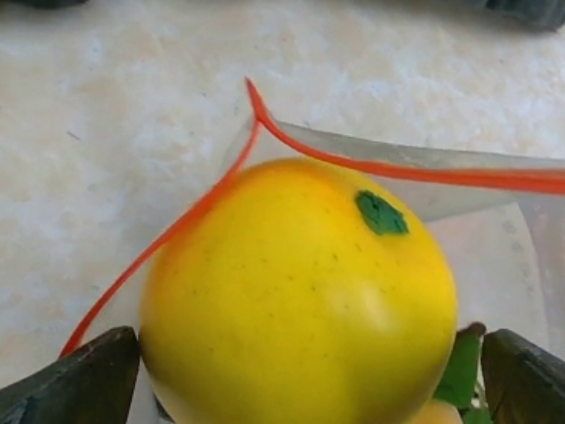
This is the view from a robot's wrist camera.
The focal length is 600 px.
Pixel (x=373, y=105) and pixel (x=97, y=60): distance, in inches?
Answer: Roughly 7.3 inches in a straight line.
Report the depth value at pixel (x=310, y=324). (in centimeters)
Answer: Somewhere near 12.5 centimeters.
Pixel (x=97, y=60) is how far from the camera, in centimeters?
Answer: Roughly 35.6 centimeters.
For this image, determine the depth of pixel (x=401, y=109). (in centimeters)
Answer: Roughly 44.1 centimeters.
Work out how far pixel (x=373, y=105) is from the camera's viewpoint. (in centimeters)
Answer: Looks like 43.1 centimeters.
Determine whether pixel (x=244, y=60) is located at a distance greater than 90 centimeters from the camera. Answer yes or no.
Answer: no
